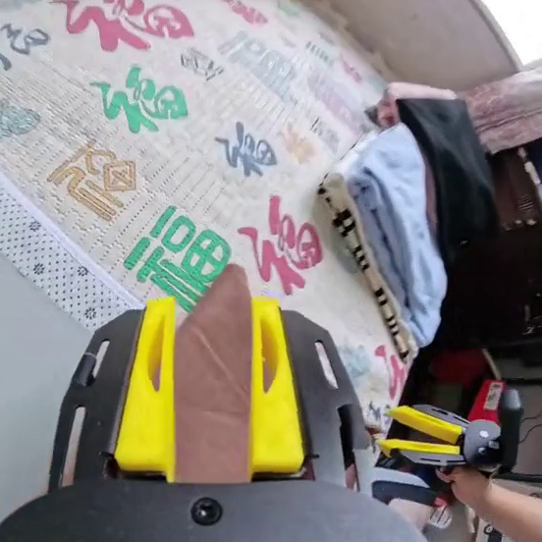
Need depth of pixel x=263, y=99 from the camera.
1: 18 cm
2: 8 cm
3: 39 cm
3
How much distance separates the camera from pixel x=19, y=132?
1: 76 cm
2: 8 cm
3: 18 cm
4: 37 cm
3
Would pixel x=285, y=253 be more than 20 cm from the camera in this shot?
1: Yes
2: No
1
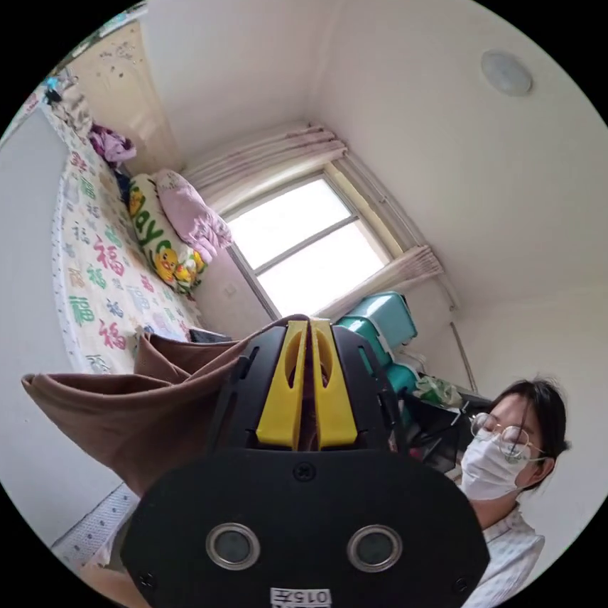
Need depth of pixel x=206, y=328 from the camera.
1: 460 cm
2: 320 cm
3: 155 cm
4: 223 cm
3
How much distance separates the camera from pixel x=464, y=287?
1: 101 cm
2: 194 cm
2
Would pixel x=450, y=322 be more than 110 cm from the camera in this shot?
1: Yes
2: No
1
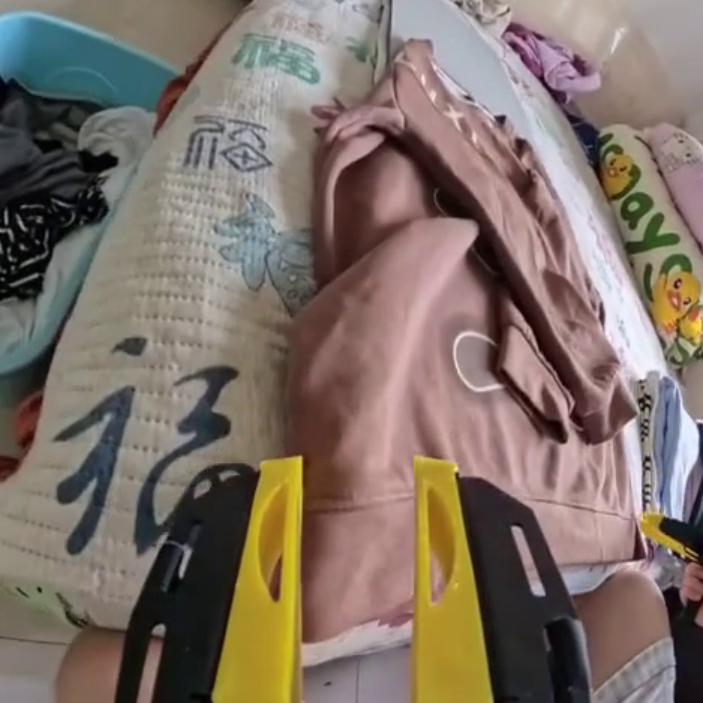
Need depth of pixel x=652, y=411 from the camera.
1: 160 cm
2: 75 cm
2
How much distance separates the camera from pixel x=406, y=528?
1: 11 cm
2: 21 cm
2
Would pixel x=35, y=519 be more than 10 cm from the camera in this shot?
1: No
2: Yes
2
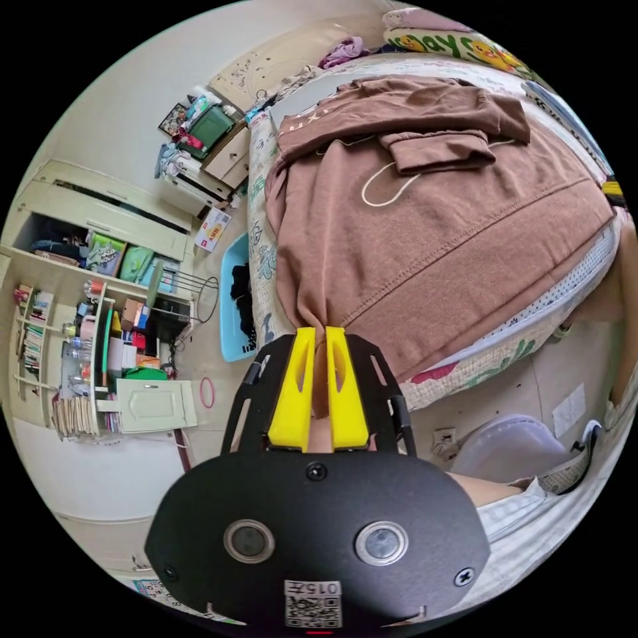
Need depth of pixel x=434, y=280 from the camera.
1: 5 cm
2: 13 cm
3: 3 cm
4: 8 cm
2
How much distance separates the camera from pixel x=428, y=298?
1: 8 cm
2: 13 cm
2
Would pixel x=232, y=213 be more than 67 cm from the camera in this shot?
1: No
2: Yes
2
